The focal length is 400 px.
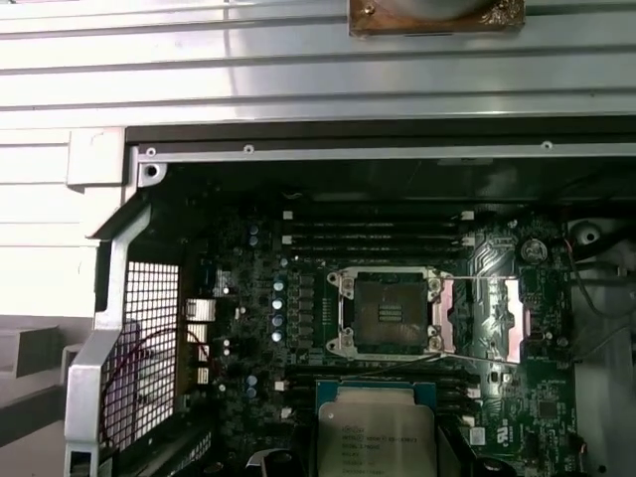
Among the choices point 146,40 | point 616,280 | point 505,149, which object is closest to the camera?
point 505,149

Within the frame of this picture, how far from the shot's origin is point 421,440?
0.14m

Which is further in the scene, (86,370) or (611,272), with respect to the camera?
(611,272)

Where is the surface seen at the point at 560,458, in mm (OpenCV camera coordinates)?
(186, 164, 298)

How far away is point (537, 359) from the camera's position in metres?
0.30

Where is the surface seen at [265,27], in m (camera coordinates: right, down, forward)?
(-0.049, -0.203, 0.365)

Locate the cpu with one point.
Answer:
(377, 437)

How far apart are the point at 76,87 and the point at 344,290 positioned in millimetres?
322

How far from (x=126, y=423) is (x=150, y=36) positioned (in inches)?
13.50

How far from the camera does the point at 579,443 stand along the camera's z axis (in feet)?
0.97

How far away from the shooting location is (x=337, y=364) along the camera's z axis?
31.7cm

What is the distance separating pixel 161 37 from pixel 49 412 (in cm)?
35.3

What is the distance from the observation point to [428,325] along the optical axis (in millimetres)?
311

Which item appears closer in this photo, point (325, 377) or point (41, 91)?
point (325, 377)

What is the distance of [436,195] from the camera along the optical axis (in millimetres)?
287

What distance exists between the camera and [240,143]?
186 millimetres

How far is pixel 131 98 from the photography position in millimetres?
369

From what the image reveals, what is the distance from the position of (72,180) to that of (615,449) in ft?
1.34

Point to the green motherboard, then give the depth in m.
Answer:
(249, 329), 0.324 m
